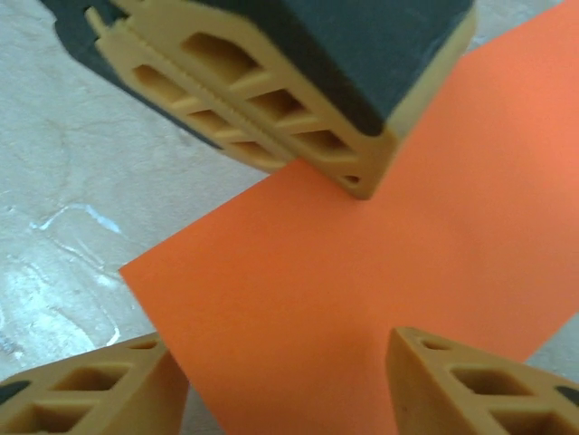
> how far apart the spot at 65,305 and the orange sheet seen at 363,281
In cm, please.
~9.5cm
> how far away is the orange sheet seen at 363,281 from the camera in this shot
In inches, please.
~3.8in
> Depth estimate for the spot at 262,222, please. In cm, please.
~8.7cm
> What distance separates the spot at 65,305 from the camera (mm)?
~115mm
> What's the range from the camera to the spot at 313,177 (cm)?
~9.2cm
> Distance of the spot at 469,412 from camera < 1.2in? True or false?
false
